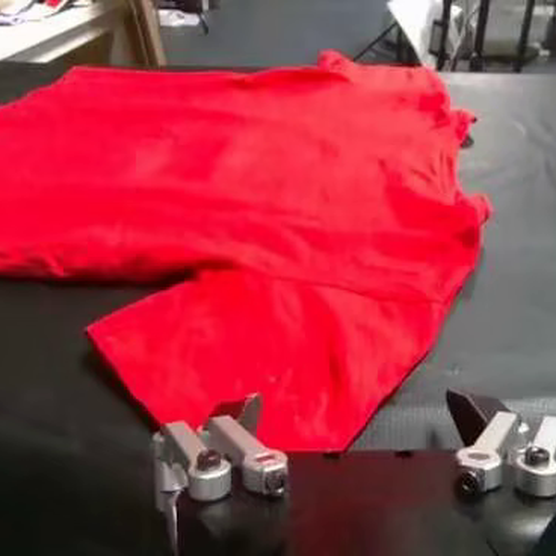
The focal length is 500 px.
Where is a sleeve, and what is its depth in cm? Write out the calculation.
Pixel: (284, 340)
Endpoints: (90, 331), (399, 383)
Size in pixels = √((399 - 90)² + (383 - 331)²) = 313 px
Actual size ≈ 17.1 cm
Depth = focal length × actual size / size in pixels = 500 × 17.1 / 313 = 27.3 cm
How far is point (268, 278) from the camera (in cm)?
30.1
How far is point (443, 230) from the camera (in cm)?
34.6
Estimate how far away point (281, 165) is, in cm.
42.5
